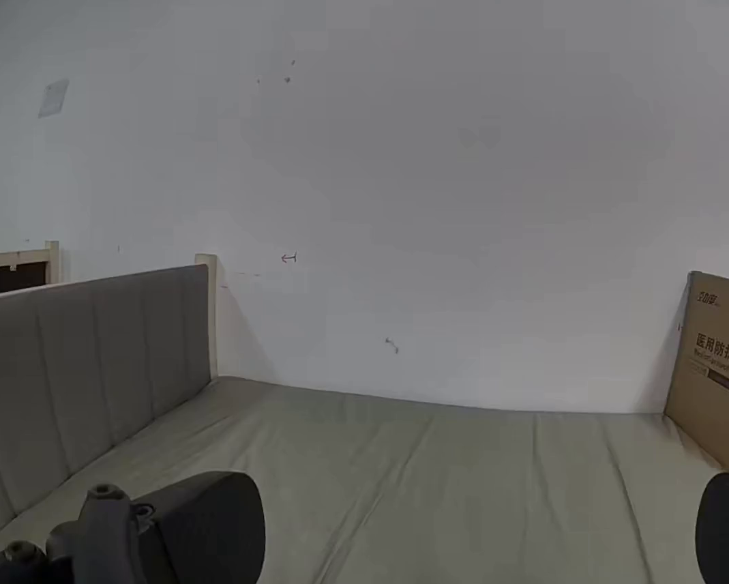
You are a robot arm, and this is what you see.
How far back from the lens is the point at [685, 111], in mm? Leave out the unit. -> 835
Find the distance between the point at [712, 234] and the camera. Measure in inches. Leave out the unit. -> 34.1
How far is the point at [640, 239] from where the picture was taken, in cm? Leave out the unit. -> 93.7
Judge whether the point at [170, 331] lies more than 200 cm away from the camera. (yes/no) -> No.
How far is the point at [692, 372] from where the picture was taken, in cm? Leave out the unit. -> 85.0
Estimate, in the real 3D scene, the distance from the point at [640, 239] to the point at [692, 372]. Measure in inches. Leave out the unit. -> 17.9
